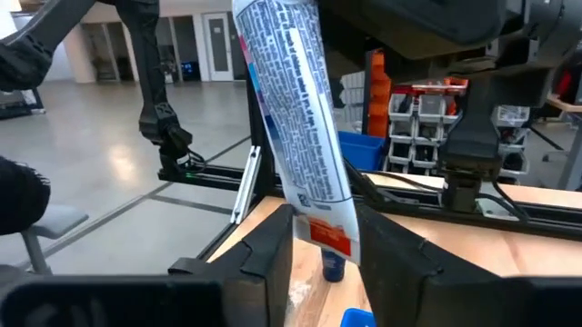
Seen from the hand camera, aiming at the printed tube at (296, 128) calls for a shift up.
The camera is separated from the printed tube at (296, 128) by 94 millimeters.
